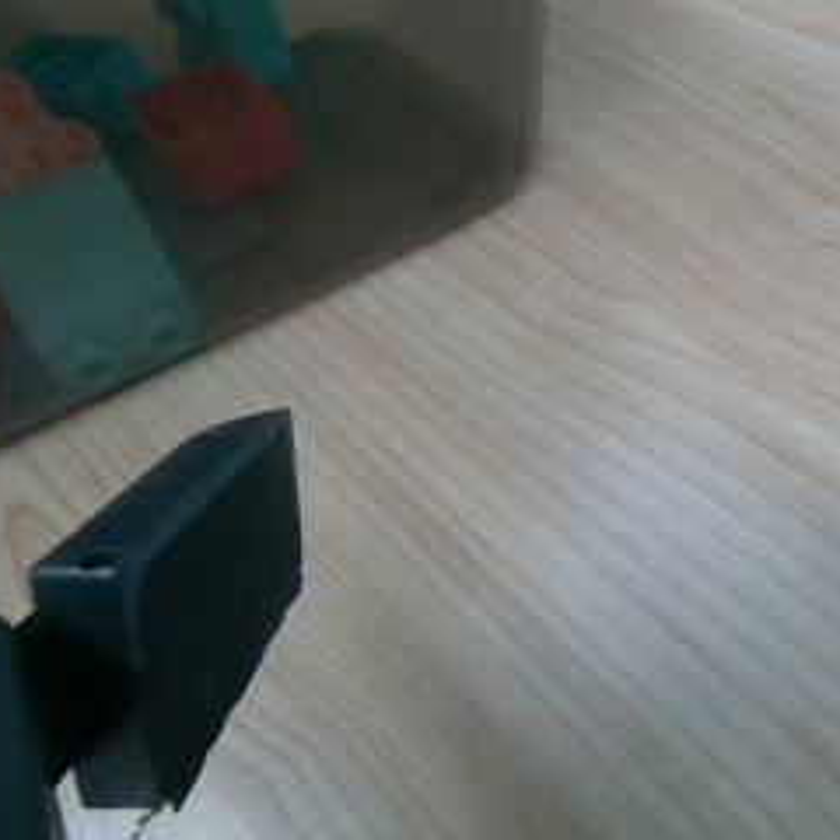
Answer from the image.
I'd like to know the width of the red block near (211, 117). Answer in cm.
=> approximately 2.4 centimeters
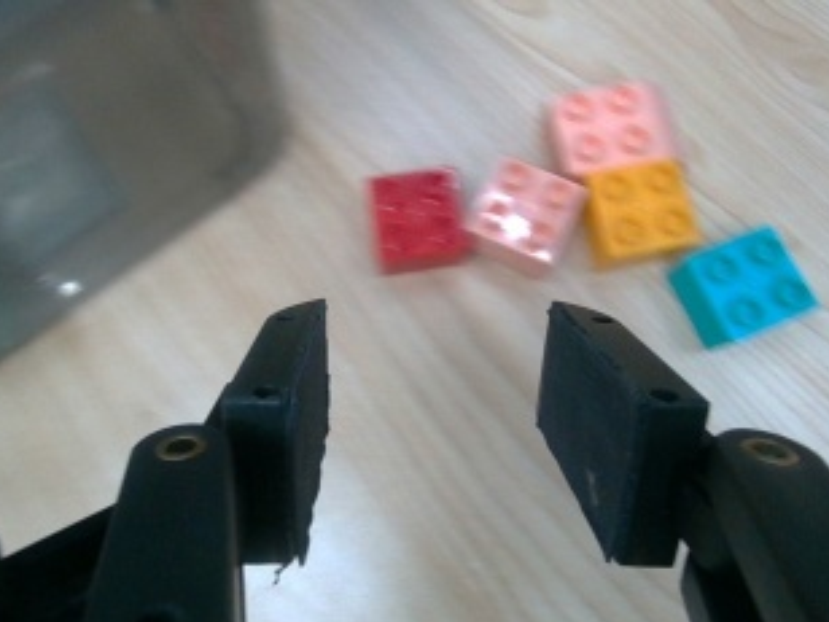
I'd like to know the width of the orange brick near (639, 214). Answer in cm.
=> approximately 3.4 centimeters
